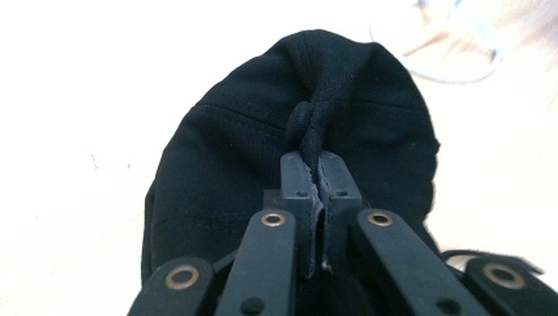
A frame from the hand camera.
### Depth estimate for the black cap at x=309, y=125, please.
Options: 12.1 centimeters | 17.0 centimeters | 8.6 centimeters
12.1 centimeters

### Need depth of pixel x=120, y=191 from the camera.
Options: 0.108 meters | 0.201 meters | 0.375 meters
0.201 meters

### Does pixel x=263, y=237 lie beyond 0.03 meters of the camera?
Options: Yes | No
Yes

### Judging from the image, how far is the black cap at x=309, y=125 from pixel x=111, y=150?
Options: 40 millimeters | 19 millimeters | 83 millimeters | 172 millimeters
172 millimeters

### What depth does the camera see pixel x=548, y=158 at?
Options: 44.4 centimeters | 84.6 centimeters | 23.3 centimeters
23.3 centimeters

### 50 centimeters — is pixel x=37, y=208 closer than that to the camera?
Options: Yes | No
Yes

